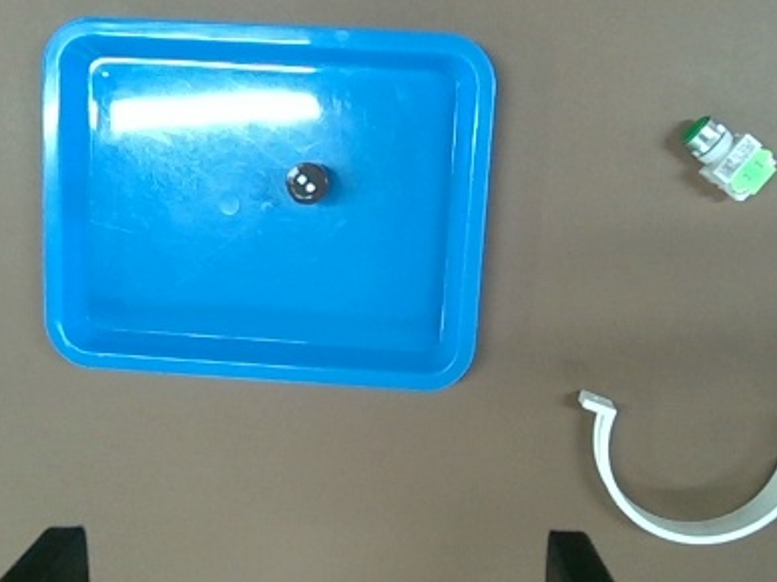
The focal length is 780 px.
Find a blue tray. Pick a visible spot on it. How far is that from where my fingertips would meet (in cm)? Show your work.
Where the fingertips would meet: pixel (316, 575), depth ≈ 16.4 cm
Blue tray: pixel (187, 263), depth ≈ 61.6 cm
Forward = object depth - fingertip depth = 61.6 - 16.4 = 45.2 cm
Right of the fingertips ≈ -13.0 cm
Down from the fingertips ≈ -7.6 cm
Total distance = √(forward² + right² + down²) = √(45.2² + (-13.0)² + (-7.6)²) = 47.6 cm
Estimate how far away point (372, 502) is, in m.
0.641
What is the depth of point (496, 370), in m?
0.618
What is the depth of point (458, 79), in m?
0.576
